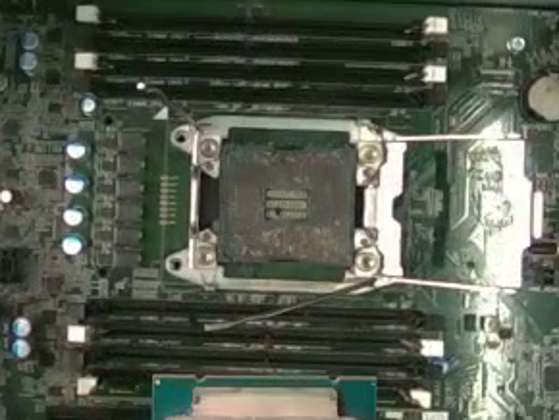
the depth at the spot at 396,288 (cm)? 34.1
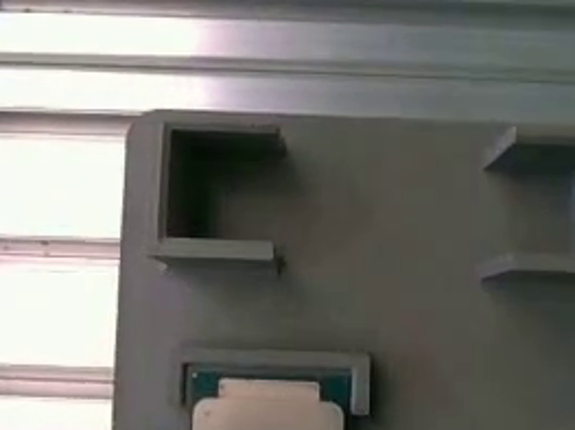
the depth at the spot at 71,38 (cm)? 27.7
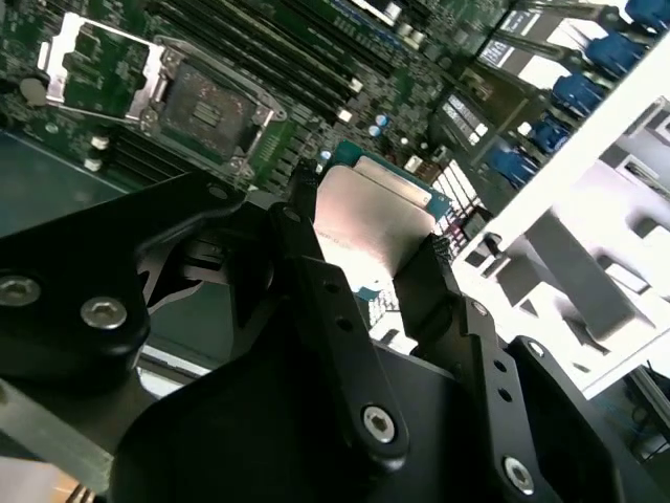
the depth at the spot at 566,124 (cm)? 19.4
